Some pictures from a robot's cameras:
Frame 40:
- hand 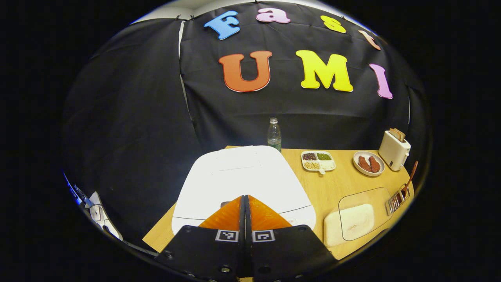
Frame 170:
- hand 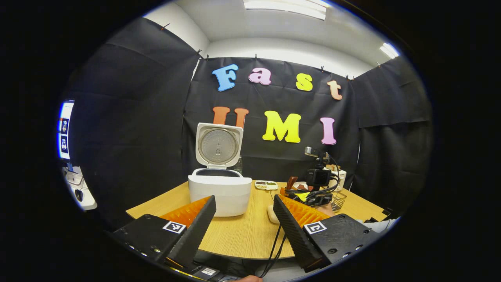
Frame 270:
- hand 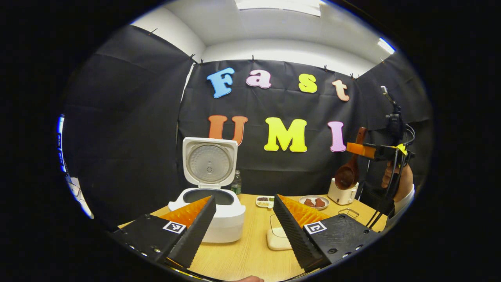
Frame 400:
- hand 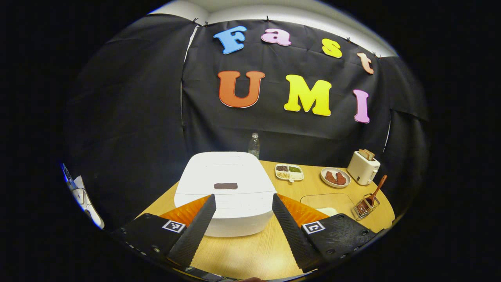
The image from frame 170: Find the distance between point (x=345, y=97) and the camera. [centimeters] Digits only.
96.9
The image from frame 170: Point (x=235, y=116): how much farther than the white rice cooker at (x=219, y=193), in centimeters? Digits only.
70.6
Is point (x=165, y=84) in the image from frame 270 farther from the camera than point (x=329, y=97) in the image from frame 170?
No
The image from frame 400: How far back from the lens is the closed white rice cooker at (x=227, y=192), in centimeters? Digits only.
24.2
